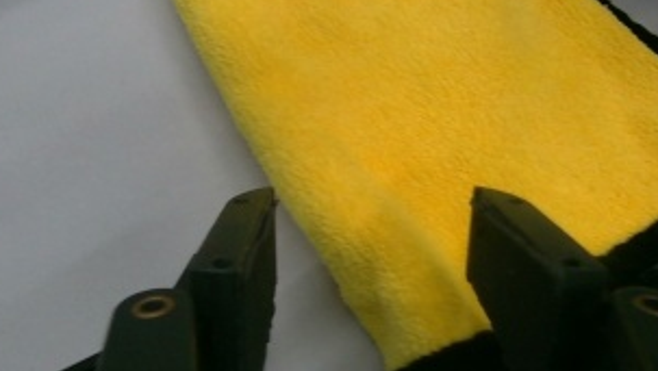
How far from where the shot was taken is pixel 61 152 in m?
0.155

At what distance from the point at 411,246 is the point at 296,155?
0.048 metres

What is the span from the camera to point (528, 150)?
163 mm

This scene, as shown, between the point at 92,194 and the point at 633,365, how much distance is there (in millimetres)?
147

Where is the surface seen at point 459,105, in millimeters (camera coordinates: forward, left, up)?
(169, -46, 28)

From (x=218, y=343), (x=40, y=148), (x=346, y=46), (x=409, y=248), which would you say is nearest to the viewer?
(x=218, y=343)

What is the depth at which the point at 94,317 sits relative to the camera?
132 millimetres

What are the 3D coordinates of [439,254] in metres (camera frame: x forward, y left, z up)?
(0.126, -0.030, -0.019)

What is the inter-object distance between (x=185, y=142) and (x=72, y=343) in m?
0.071

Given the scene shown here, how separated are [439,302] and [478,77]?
0.094 m

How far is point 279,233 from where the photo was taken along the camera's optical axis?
14.9cm

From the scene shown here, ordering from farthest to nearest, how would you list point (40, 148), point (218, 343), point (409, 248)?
point (40, 148)
point (409, 248)
point (218, 343)

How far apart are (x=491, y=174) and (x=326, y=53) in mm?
73

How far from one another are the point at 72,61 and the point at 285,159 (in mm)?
92

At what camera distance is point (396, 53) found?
0.581 ft

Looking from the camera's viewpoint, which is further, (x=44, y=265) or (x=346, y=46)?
(x=346, y=46)

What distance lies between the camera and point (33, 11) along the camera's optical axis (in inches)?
7.18

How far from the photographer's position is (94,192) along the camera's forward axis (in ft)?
0.491

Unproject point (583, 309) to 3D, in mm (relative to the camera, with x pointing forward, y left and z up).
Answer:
(69, -37, -18)

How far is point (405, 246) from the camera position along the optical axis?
128mm

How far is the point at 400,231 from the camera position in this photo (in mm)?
131

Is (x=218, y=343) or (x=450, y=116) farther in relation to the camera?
(x=450, y=116)

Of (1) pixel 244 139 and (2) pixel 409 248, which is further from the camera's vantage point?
(1) pixel 244 139
